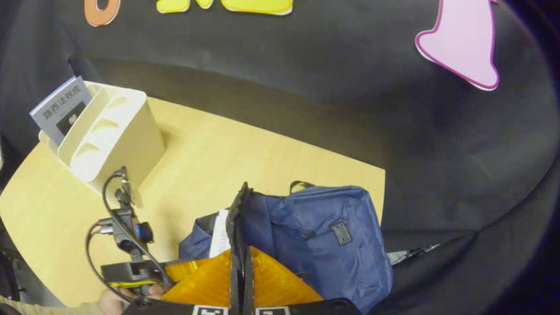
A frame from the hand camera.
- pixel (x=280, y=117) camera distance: 529 millimetres
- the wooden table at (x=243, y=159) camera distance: 527 millimetres
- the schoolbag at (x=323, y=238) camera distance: 368 millimetres
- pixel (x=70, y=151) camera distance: 355 millimetres
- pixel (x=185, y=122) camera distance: 594 millimetres
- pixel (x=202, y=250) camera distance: 354 millimetres
